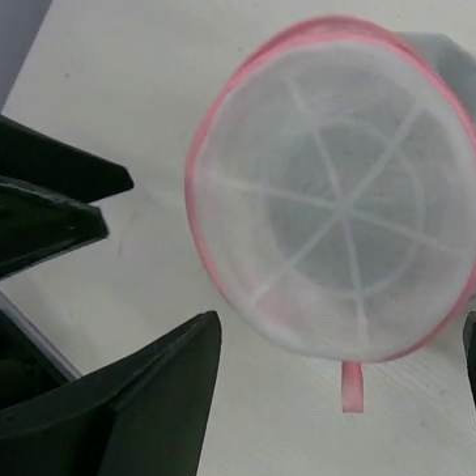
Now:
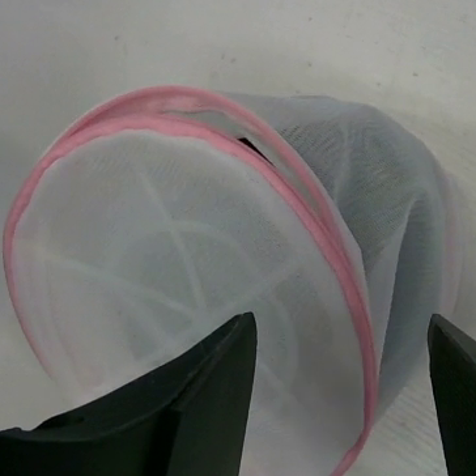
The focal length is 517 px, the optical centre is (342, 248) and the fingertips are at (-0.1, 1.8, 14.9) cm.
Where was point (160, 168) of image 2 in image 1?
[311, 75]
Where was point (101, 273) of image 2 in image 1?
[257, 187]
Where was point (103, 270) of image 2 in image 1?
[259, 183]
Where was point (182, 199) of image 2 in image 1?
[324, 98]
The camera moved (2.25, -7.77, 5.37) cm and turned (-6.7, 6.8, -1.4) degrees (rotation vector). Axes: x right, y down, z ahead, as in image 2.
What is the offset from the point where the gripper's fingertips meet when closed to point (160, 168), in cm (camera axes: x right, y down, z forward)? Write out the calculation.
In image 1: (311, 75)
Lens distortion: small
With the camera's turn undone = (311, 75) rotated by (6.7, -6.8, 1.4) degrees = (251, 0)
Parallax in y = 0 - 168 = -168 px
Pixels from centre = 0 - 248 = -248 px
Depth = (focal length * move down - pixels from centre * move ahead) / parallax = (517 * (-7.77) - (-248) * 5.37) / (-168) = (-4017.09 - (-1331.76)) / (-168) = -2685.33 / (-168) = 16.0 cm
Right of the camera = (x - centre x) * depth / focal length = (160 - 342) * 16.0 / 517 = -5.6 cm
Down from the camera = (y - centre y) * depth / focal length = (168 - 248) * 16.0 / 517 = -2.5 cm
From the fingertips = (right, down, depth) - fingertips = (-5.6, -2.5, 16.0) - (-0.1, 1.8, 14.9) = (-5.5, -4.3, 1.1) cm
Would the fingertips close on that exact spot? no
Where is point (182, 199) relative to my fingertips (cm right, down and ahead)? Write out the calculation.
In image 1: (324, 98)
Lens distortion: small
With the camera's turn undone = (324, 98) rotated by (6.7, -6.8, 1.4) degrees = (265, 26)
Parallax in y = 26 - 199 = -173 px
Pixels from centre = 26 - 248 = -222 px
Depth = (focal length * move down - pixels from centre * move ahead) / parallax = (517 * (-7.77) - (-222) * 5.37) / (-173) = (-4017.09 - (-1192.14)) / (-173) = -2824.95 / (-173) = 16.3 cm
Right of the camera = (x - centre x) * depth / focal length = (182 - 342) * 16.3 / 517 = -5.0 cm
Down from the camera = (y - centre y) * depth / focal length = (199 - 248) * 16.3 / 517 = -1.5 cm
From the fingertips = (right, down, depth) - fingertips = (-5.0, -1.5, 16.3) - (-0.1, 1.8, 14.9) = (-4.9, -3.3, 1.4) cm
Would the fingertips close on that exact spot? no
